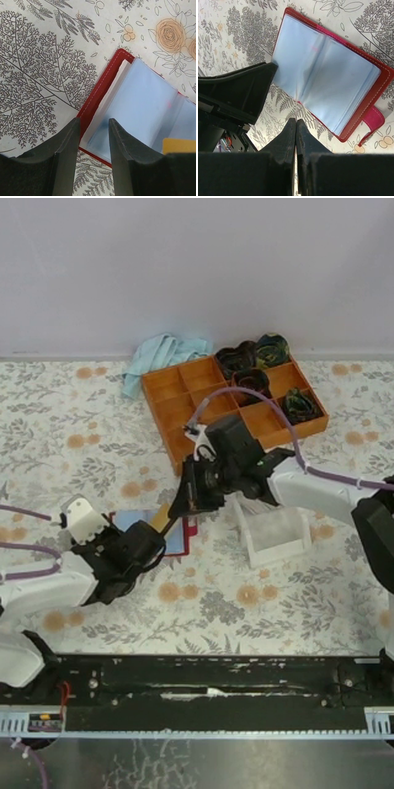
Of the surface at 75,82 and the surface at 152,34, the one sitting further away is the surface at 152,34.
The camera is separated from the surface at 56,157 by 0.069m.
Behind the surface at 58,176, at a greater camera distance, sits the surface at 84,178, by 0.098m.
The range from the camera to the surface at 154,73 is 0.171m.
